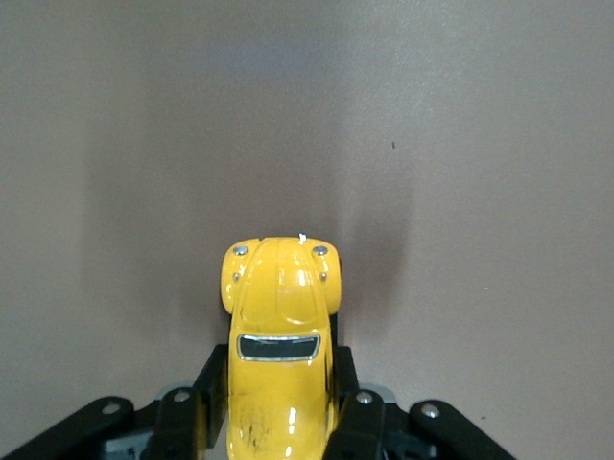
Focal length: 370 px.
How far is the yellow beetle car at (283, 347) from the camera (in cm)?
13.3
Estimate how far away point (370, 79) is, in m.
0.155
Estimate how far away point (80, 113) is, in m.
0.157
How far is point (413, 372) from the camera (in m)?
0.163
